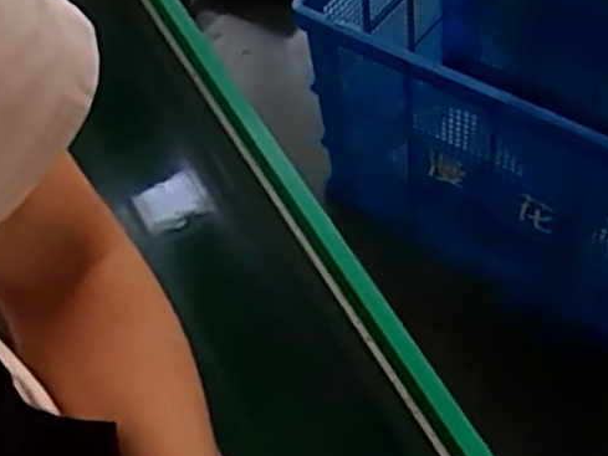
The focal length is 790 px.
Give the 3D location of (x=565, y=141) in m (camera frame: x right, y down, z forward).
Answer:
(0.392, -0.131, 1.153)

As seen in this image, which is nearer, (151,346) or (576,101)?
(151,346)

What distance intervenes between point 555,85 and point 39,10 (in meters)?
1.703

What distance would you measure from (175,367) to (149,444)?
0.124 feet

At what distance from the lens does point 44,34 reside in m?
0.289

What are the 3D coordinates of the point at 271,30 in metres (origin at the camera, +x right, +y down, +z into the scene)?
(-0.075, -0.492, 2.009)

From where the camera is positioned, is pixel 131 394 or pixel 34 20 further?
pixel 131 394

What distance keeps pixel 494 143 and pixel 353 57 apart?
0.264 m

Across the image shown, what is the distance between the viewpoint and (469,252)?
4.924 ft

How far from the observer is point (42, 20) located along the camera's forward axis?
0.951 ft

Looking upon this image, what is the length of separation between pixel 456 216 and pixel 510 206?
0.407ft

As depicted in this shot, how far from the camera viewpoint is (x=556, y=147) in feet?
3.861

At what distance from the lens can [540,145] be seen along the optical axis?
120.0cm

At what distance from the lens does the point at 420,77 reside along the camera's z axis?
1222mm

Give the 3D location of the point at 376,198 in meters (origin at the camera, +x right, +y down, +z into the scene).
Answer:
(0.142, -0.058, 1.529)

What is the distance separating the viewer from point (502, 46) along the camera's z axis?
1843 mm

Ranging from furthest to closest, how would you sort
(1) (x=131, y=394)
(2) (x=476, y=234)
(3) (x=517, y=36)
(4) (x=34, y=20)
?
(3) (x=517, y=36) > (2) (x=476, y=234) > (1) (x=131, y=394) > (4) (x=34, y=20)

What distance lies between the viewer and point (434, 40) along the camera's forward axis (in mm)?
1818

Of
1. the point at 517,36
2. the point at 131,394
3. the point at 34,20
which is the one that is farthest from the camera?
the point at 517,36

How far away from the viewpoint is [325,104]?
1.364 meters

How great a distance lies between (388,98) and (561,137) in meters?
0.297

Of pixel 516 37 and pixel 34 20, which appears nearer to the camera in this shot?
pixel 34 20

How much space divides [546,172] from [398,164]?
29.4 cm
